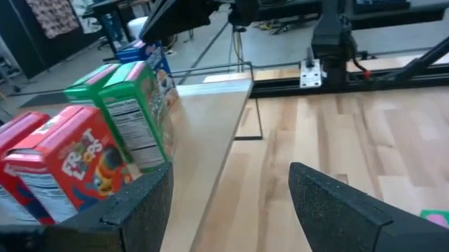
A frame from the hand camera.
moving the gripper right: does that increase its distance from the green box seen at [131, 94]? (yes/no) yes
Ignoring left and right, is the blue cereal box seen at [145, 51] up or down from the red box seen at [66, 161] in the picture? up
Where the red box seen at [66, 161] currently is, that's where the green box seen at [131, 94] should go; what's the move in the camera's left/right, up/down and forward/back directions? I need it in centimeters. Round it. Positive means right and down and forward. (-3, 6, -8)
In the wrist camera image, does the red box seen at [66, 161] need to be moved right or left to be at the blue cereal box seen at [145, 51]? right
Taking the blue cereal box seen at [145, 51] as the reference, is the red box seen at [66, 161] closer or farther from the camera's point of view? closer
